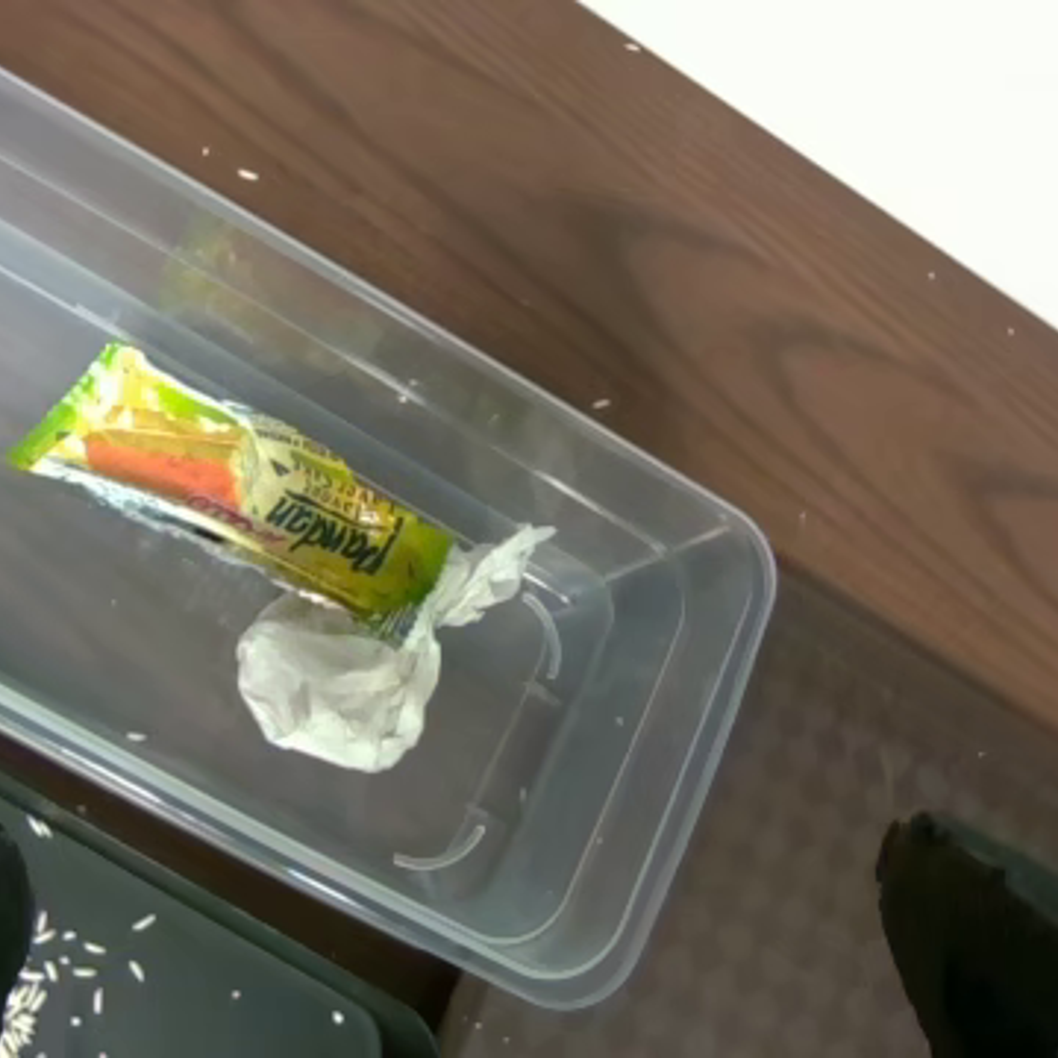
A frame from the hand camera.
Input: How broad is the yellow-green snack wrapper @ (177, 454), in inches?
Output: 1.7 in.
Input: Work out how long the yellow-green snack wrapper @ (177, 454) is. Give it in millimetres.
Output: 134 mm.
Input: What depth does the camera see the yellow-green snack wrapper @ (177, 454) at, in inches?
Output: 11.8 in.
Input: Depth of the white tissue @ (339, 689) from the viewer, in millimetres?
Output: 286 mm.
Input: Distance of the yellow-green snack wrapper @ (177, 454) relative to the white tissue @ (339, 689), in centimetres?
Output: 9.0 cm.
